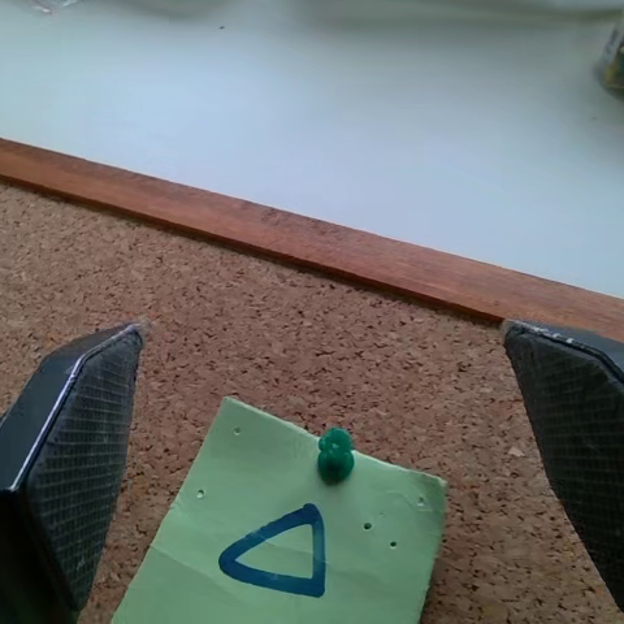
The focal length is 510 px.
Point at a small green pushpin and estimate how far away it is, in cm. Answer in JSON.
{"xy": [334, 456], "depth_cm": 11.1}
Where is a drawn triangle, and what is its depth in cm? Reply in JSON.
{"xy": [293, 559], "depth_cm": 10.4}
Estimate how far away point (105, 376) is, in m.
0.084
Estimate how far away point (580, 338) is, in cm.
8.0
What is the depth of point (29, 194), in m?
0.178
